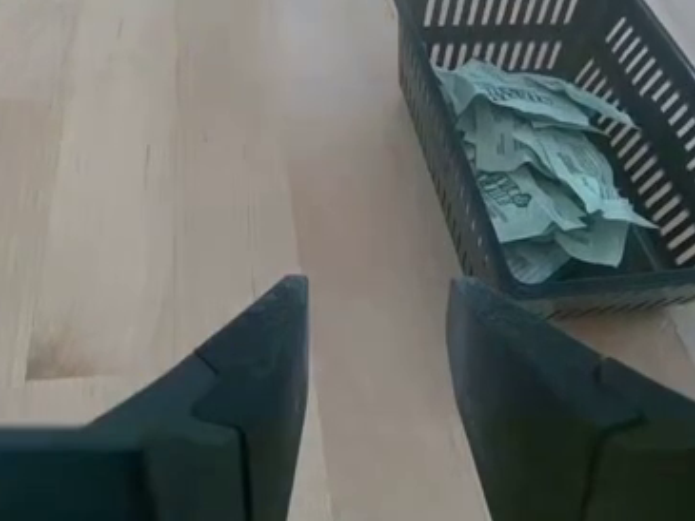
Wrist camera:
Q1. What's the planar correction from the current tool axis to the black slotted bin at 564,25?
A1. 10.3 centimeters to the right, then 3.7 centimeters up

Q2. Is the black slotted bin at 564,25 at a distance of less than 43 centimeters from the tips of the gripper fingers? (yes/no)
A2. yes

